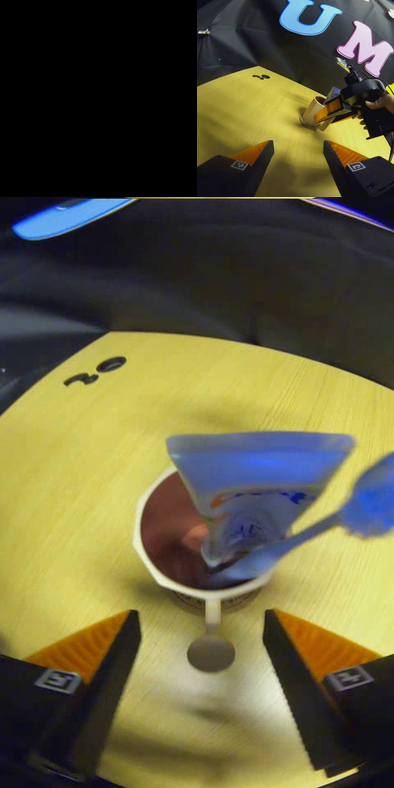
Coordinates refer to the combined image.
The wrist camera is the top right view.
Give me the depth of pixel column 290, row 70. Tell me briefly.
Somewhere near 25.9 in.

What's the z-distance of the yellow wooden table near column 224, row 108 from the camera? Answer in a sentence.
That's 10.4 in.

How much distance separates the camera from the beige cup near column 312, row 109? Tell me briefly.
Close to 13.4 in.

Give me the range from the camera to the cork coaster near column 307, row 125. Tell me briefly.
Depth: 14.1 in.

What is the depth value of pixel column 341, row 73? Tell me briefly.
Approximately 23.0 in.

